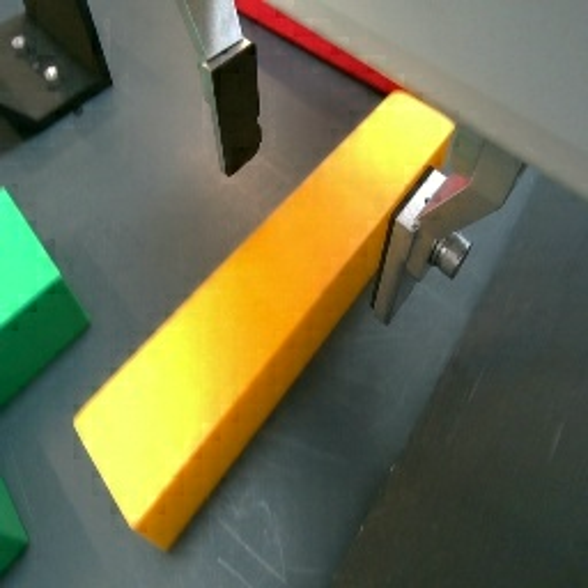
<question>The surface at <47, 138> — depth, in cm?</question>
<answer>24</answer>
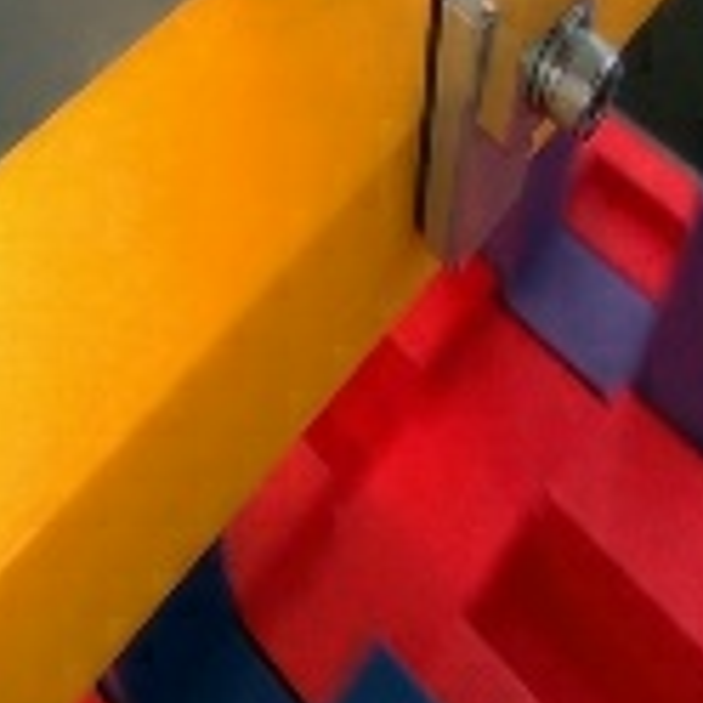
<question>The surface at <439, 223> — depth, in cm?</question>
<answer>12</answer>
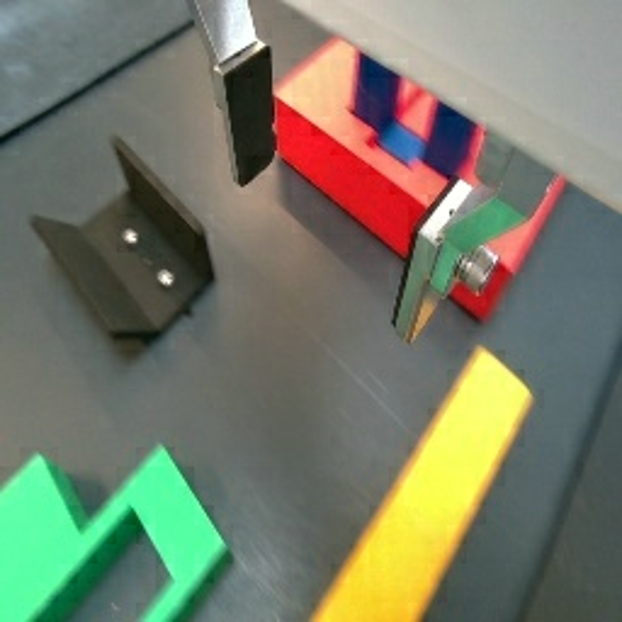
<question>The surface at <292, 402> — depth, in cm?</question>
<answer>27</answer>
